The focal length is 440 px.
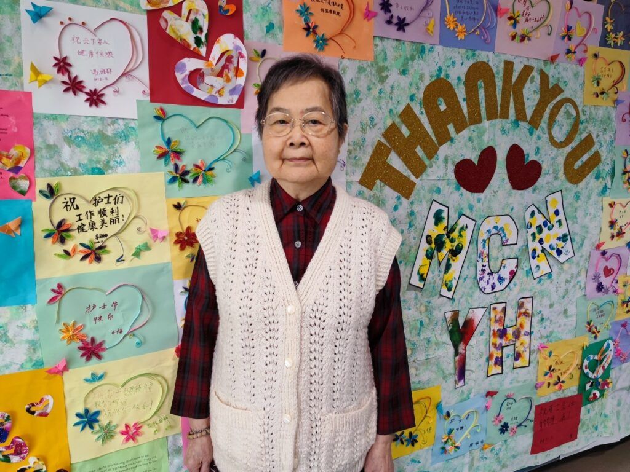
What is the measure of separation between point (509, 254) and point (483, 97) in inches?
21.7

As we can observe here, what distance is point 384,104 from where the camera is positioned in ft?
4.20

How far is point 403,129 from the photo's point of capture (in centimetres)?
132

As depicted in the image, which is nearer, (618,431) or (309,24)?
(309,24)

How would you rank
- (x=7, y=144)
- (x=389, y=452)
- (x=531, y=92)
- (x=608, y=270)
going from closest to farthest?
1. (x=7, y=144)
2. (x=389, y=452)
3. (x=531, y=92)
4. (x=608, y=270)

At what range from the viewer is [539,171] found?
5.14 feet

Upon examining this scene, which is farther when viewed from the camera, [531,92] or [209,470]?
[531,92]

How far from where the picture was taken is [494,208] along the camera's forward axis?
1.51 m

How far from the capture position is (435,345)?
1.48 metres

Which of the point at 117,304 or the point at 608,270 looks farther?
the point at 608,270

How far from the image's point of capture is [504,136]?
4.86 feet

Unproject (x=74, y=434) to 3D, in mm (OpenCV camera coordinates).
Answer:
(-575, 475, 1043)

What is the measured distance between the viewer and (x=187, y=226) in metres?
1.10

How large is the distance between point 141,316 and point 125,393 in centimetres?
20

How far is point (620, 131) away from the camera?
67.6 inches

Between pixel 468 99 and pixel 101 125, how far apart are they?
1074 mm

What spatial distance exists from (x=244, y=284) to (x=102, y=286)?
0.37 metres

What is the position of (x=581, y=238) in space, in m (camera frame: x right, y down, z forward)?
(1.04, 0.01, 1.70)

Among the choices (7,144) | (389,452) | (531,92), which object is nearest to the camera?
(7,144)

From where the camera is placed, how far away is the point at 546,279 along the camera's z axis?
5.43 ft

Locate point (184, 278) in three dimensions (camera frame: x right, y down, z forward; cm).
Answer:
(-33, 11, 112)

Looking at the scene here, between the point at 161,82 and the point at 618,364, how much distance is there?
6.93 feet

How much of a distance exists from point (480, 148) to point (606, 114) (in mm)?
632
